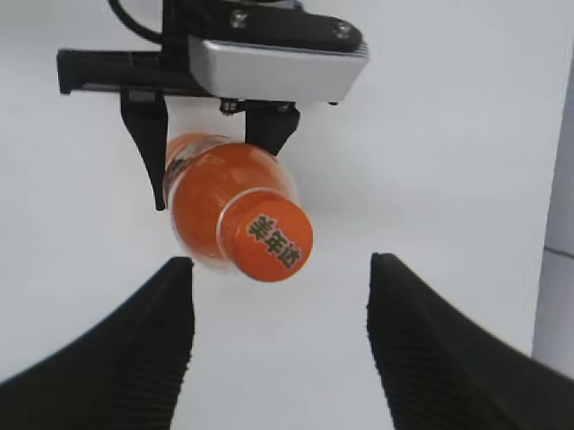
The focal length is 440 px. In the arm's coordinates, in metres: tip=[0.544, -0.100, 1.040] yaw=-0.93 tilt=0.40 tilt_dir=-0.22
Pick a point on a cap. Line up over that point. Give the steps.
Cap: at (267, 235)
Where the gripper would land: (256, 260)
Offset right in the picture ≈ 0.004 m
Offset up in the picture ≈ 0.008 m
Picture right, in the arm's axes = (cos(yaw), sin(yaw)) = (cos(-0.93), sin(-0.93)) = (0.598, -0.802)
Picture up, in the arm's axes = (-sin(yaw), cos(yaw)) = (0.802, 0.598)
Move = offset right * picture right + offset up * picture up = 0.004 * (0.598, -0.802) + 0.008 * (0.802, 0.598) = (0.009, 0.002) m
New position = tip + move = (0.544, -0.100) + (0.009, 0.002) = (0.553, -0.098) m
Distance to move = sqrt(0.009^2 + 0.002^2) = 0.009 m
Lined up before moving (within 0.02 m)? 0.009 < 0.02, so yes
